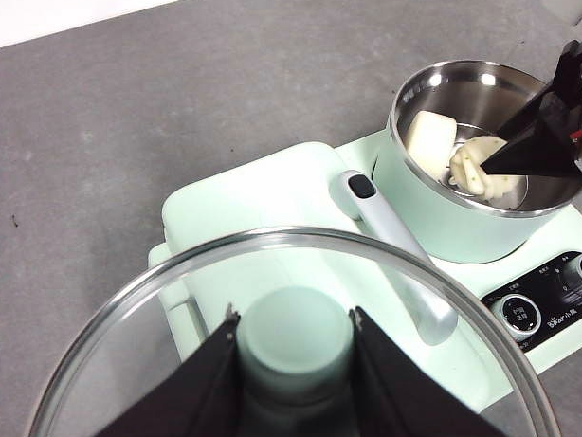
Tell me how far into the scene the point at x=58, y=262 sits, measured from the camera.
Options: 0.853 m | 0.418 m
0.418 m
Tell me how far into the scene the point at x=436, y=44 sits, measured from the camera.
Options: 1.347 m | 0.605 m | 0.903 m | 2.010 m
0.605 m
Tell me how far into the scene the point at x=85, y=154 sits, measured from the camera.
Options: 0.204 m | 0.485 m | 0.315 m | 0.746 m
0.485 m
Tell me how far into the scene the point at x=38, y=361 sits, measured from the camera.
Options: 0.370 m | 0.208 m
0.370 m
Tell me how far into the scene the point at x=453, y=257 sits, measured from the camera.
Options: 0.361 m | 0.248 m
0.361 m
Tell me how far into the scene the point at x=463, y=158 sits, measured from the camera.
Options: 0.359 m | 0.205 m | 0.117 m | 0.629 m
0.359 m
